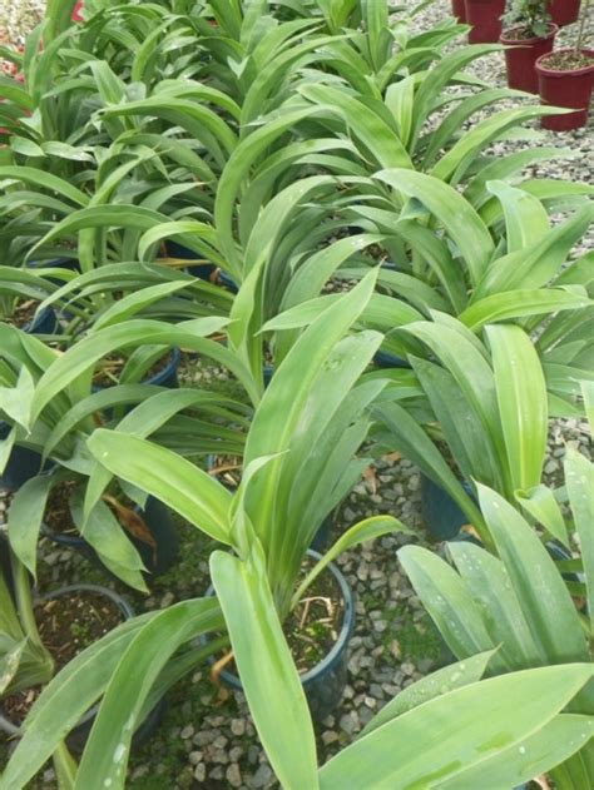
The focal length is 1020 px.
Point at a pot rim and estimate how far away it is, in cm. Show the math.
Location: (335, 646)
Opposite edges: (237, 689), (354, 594)
Span in pixels = sqrt((354 - 237)^2 + (689 - 594)^2) = 151 px
Real span: about 20.7 cm
Distance from the camera = focal length * real span / span in pixels = 1020 * 20.7 / 151 = 139.8 cm
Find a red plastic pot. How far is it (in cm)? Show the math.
Location: (525, 58)
Opposite edges: (515, 88), (552, 25)
Span in pixels = sqrt((552 - 515)^2 + (88 - 25)^2) = 73 px
Real span: about 23.6 cm
Distance from the camera = focal length * real span / span in pixels = 1020 * 23.6 / 73 = 329.8 cm
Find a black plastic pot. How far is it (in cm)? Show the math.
Location: (330, 666)
Opposite edges: (312, 718), (346, 581)
Span in pixels = sqrt((346 - 312)^2 + (718 - 581)^2) = 141 px
Real span: about 19.9 cm
Distance from the camera = focal length * real span / span in pixels = 1020 * 19.9 / 141 = 144.0 cm
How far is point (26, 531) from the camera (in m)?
1.40
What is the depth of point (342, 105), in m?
1.78
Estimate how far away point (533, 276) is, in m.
1.45
